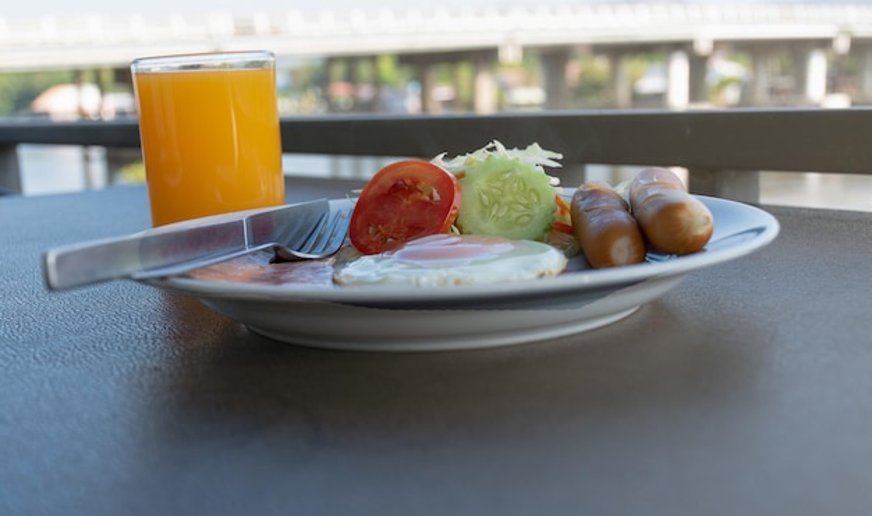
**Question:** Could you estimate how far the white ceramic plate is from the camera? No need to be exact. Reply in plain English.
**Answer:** Roughly 18 in from the viewpoint.

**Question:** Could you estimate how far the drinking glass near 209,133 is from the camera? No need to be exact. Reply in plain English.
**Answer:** Roughly 28 in from the viewpoint.

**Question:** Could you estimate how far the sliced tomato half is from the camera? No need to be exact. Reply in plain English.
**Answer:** Roughly 24 in from the viewpoint.

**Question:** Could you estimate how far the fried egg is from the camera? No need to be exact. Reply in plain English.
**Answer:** Roughly 19 in from the viewpoint.

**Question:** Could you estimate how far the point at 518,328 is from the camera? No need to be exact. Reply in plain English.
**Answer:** Roughly 19 in from the viewpoint.

